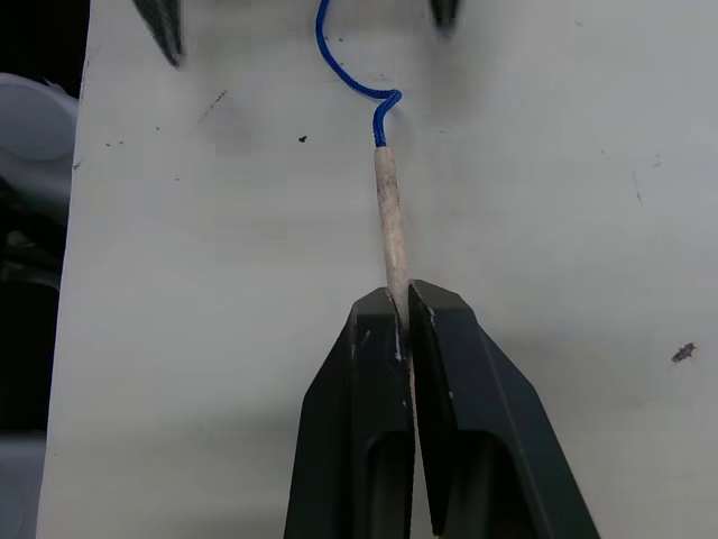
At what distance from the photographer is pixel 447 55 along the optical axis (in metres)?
0.142

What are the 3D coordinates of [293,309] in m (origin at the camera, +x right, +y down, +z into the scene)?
(-0.017, 0.011, 0.116)

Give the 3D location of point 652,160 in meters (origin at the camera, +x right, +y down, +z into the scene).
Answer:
(0.089, -0.032, 0.131)

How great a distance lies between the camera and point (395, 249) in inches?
4.52

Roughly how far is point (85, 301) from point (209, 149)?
0.056 metres

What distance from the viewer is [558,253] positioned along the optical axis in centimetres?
12.0

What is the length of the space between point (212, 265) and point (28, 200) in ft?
1.017

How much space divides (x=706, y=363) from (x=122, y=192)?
16.9 cm

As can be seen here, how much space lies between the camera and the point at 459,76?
0.139 m

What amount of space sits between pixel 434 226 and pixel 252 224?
51mm

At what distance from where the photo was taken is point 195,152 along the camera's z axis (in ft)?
0.443

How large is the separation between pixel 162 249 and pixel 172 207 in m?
0.014

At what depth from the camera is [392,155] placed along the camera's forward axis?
12.6cm

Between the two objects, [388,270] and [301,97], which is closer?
[388,270]

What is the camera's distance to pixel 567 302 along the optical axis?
115 millimetres

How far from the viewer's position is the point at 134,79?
145 millimetres

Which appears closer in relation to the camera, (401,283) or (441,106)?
(401,283)

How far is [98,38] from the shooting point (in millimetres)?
152

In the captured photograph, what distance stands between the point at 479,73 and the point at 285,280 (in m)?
0.091

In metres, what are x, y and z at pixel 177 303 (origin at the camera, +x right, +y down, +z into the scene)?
(-0.049, 0.010, 0.119)
